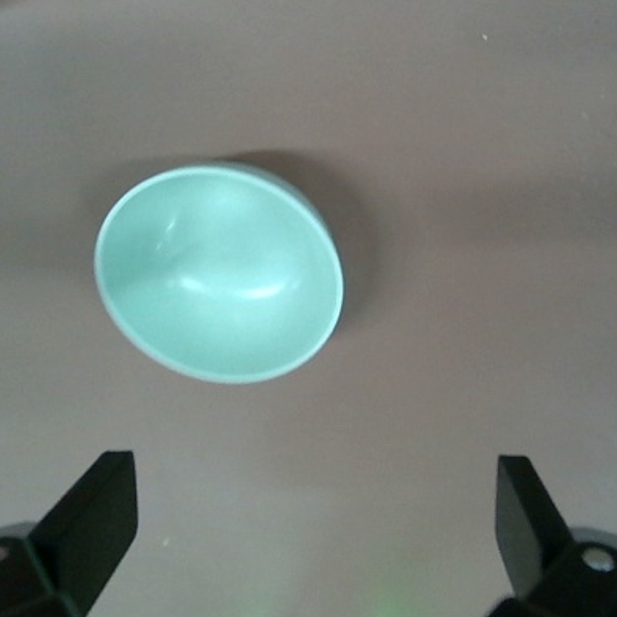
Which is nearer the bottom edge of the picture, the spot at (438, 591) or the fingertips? the spot at (438, 591)
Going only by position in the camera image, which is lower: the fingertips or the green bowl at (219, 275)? the fingertips
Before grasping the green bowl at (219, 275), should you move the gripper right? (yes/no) no
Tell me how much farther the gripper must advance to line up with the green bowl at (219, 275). 22.3 cm
